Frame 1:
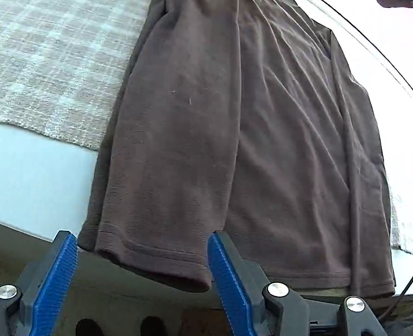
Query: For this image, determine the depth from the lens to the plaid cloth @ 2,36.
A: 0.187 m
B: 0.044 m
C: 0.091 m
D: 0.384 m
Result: A
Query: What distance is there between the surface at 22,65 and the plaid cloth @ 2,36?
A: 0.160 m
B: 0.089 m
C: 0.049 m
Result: C
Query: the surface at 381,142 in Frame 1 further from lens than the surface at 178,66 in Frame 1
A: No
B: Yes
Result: B
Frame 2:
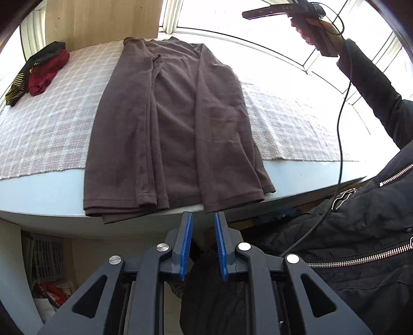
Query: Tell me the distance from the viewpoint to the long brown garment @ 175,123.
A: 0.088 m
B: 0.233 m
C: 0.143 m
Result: B
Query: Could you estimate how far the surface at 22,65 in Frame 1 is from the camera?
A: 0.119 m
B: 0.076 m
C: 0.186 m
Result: C
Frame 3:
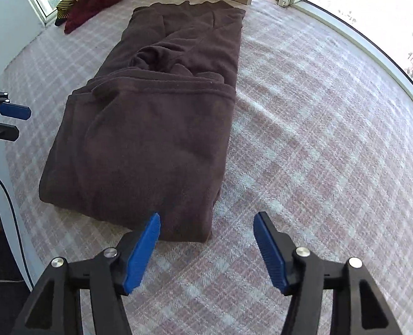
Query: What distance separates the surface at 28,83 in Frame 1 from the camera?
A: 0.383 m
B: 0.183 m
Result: B
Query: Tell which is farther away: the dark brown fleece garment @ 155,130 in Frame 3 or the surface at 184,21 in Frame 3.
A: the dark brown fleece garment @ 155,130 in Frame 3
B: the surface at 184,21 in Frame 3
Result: B
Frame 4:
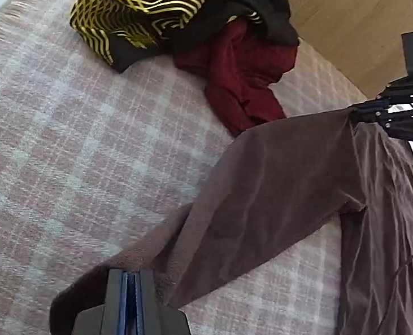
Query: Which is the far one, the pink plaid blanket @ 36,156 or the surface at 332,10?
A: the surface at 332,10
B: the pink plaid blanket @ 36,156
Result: A
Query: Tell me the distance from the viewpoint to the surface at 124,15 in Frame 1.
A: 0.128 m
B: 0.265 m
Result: B
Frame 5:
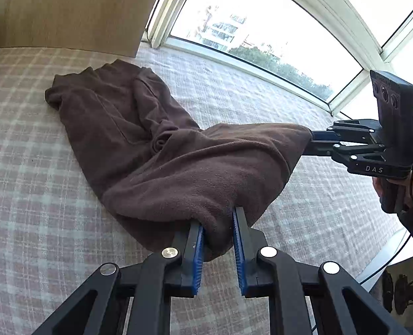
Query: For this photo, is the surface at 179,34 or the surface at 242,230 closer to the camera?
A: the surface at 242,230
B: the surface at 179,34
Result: A
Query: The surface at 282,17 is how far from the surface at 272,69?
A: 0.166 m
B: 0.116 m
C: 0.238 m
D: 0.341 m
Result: C
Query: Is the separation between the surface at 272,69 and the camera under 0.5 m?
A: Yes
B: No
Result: B
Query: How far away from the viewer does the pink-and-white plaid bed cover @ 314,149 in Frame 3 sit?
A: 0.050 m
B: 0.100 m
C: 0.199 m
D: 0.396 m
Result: C
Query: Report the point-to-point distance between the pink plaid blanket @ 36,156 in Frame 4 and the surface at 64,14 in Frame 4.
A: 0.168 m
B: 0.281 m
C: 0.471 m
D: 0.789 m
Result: A
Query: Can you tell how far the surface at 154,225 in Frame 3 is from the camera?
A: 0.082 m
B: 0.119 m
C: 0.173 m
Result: B
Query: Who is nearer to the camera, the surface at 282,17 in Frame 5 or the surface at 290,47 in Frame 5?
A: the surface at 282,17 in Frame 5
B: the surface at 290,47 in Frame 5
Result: A
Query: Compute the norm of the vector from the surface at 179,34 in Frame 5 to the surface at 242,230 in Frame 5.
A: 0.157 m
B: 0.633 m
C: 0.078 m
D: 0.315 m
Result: B
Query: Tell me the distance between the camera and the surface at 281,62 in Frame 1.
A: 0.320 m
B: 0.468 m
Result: A
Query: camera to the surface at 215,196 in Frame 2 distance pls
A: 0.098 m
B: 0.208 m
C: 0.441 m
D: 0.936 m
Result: B
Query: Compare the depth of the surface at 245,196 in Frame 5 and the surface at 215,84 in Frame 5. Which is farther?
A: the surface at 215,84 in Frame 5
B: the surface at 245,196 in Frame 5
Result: A
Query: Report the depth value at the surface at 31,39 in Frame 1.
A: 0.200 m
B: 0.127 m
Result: A
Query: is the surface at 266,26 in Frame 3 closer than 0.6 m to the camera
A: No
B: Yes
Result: B
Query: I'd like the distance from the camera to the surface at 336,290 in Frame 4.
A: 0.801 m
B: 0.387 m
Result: B
